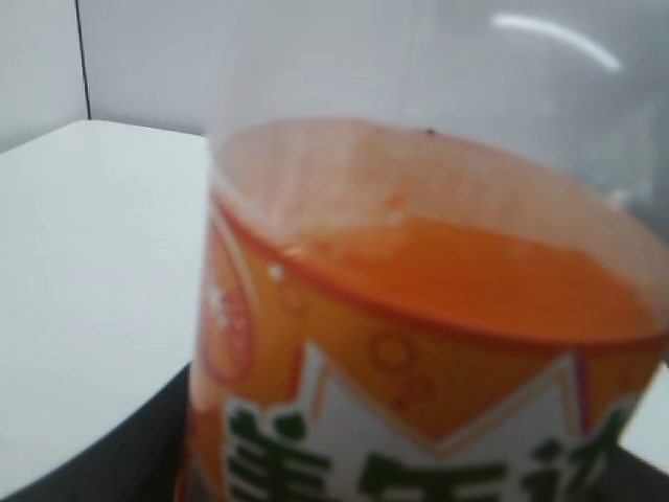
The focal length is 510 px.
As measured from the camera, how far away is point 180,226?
0.441m

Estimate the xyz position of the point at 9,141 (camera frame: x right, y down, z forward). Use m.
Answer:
(-0.358, -0.102, 0.572)

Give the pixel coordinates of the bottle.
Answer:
(417, 345)

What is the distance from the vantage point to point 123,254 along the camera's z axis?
0.393 metres

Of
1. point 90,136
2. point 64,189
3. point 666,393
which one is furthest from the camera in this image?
point 90,136

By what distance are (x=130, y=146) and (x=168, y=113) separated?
8.9 cm

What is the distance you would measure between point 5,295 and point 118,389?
0.121 m

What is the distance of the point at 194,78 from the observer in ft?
2.093

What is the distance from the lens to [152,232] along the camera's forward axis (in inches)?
16.85

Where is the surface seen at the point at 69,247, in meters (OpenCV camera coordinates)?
(-0.201, 0.010, 0.393)

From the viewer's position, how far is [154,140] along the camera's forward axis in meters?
0.624

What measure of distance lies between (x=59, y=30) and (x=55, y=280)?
0.387 meters

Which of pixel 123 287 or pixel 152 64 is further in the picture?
pixel 152 64

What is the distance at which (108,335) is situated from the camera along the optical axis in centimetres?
31.0

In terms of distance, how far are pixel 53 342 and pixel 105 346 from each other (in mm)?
28

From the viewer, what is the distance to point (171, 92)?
2.135 ft

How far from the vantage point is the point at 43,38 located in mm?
583

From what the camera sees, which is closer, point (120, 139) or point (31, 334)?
point (31, 334)
